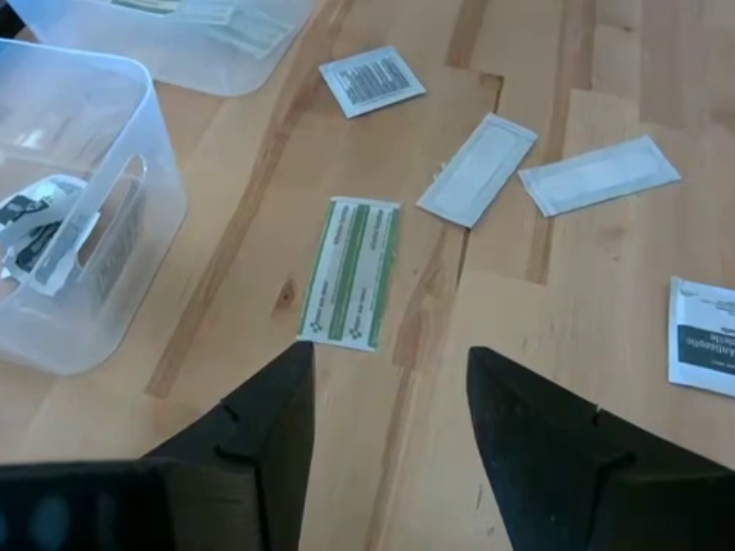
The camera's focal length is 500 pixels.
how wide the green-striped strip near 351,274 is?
approximately 40 millimetres

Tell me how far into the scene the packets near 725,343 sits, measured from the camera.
approximately 236 millimetres

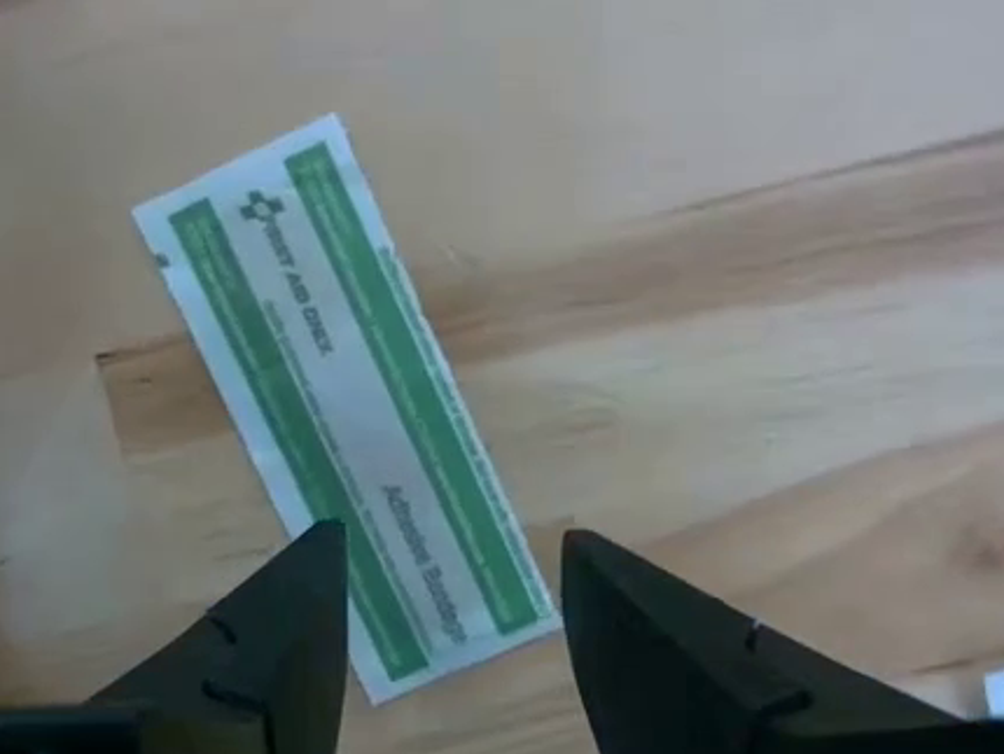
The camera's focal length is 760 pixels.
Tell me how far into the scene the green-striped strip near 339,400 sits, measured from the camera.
approximately 121 millimetres

